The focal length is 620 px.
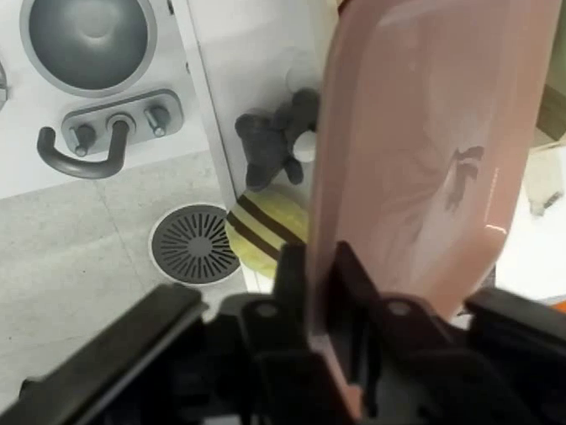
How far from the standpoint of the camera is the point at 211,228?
136.4 cm

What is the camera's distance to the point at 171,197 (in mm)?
1348

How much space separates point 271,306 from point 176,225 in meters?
1.239

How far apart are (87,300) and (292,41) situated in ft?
4.085

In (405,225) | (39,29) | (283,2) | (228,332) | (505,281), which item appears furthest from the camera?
(39,29)

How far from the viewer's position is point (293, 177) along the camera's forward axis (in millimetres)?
387

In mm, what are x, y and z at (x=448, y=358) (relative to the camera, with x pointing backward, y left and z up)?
(-110, -28, -25)

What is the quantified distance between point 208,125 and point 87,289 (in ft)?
3.844

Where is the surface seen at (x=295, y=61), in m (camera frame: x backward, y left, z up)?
(-0.384, -0.007, 0.093)

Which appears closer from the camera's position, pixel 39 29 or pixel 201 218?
pixel 39 29

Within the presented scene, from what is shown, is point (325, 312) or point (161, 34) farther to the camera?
point (161, 34)

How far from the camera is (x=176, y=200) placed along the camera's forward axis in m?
1.353

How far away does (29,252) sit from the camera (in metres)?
1.389

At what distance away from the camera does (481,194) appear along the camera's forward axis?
242mm

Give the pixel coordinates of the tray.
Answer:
(431, 128)

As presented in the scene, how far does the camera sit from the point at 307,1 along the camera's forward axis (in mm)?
367

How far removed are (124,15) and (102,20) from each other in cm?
3.1

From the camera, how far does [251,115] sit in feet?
1.242
